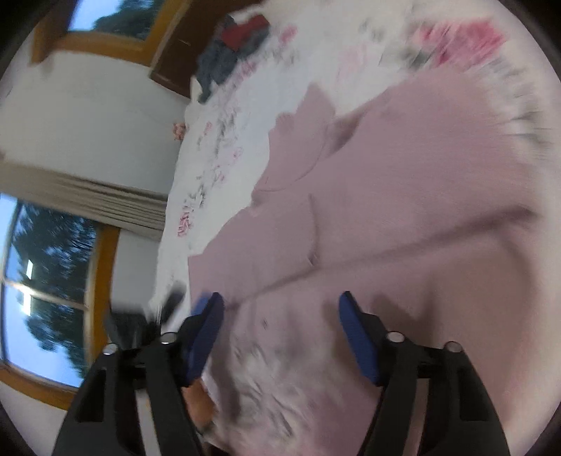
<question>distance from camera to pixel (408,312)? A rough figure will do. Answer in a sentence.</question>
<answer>Measured from the camera, pixel (408,312) is 13 cm away.</answer>
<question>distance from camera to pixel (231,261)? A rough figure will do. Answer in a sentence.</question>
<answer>Measured from the camera, pixel (231,261) is 38 cm away.</answer>
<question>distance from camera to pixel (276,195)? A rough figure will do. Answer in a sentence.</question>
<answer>Measured from the camera, pixel (276,195) is 31 cm away.</answer>
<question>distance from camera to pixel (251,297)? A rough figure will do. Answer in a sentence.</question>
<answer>Measured from the camera, pixel (251,297) is 30 cm away.</answer>
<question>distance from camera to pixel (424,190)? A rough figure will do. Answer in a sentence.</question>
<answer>Measured from the camera, pixel (424,190) is 13 cm away.</answer>
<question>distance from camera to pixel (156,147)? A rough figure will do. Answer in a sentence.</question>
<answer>Measured from the camera, pixel (156,147) is 161 cm away.</answer>
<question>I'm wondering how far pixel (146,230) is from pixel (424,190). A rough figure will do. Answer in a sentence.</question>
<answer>A string stretched from pixel (424,190) to pixel (146,230) would measure 159 cm.</answer>
